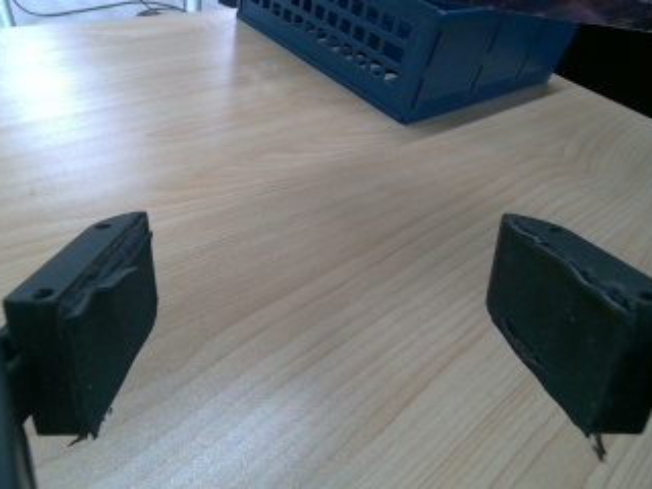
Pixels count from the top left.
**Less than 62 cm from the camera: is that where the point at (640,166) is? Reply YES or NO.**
YES

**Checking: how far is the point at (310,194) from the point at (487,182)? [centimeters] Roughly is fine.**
14 cm

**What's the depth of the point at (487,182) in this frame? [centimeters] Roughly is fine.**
Close to 33 cm.

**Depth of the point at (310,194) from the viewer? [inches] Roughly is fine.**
About 11 in.

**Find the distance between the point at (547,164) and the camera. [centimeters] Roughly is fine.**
37 cm from the camera.

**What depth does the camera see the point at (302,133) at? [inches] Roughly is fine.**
The camera is 13 in from the point at (302,133).

